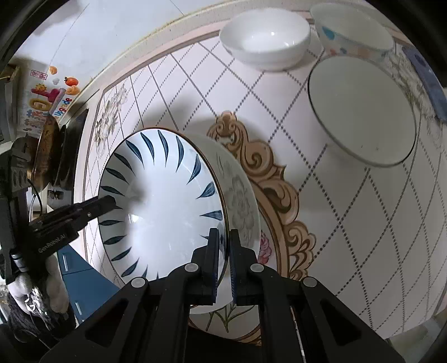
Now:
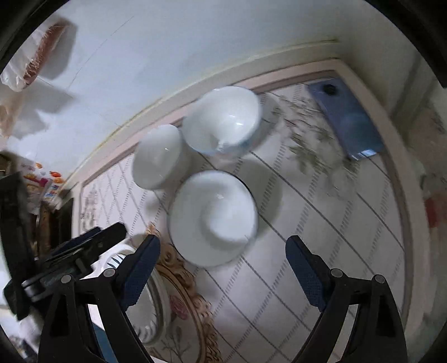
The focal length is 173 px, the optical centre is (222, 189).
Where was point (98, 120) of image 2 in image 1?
[163, 1]
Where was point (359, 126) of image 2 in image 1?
out of view
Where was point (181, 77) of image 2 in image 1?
out of view
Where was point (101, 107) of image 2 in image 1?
out of view
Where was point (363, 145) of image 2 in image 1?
out of view
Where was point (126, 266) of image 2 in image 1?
on the gripper
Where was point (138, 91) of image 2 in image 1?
out of view
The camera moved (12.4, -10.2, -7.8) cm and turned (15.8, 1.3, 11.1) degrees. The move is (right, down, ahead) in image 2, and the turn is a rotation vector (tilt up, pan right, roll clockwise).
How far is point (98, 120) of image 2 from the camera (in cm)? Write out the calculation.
In image 1: (163, 1)
Lens distortion: too large to triangulate
Depth ≈ 31.4 cm
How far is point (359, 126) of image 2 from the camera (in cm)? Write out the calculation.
In image 1: out of view, so can't triangulate
Depth ≈ 18.8 cm
